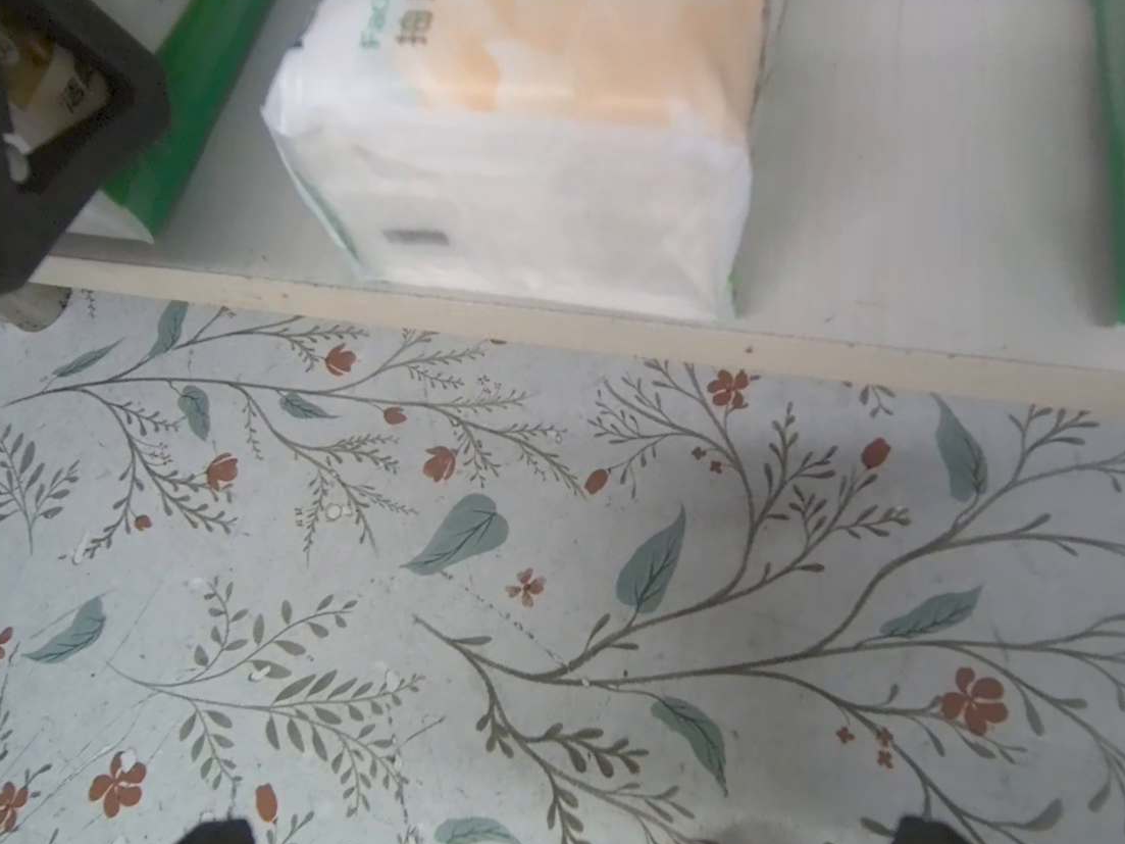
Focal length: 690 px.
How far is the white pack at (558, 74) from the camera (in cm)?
11.9
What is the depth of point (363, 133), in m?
0.123
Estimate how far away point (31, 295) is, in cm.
26.4
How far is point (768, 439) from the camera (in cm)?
21.5
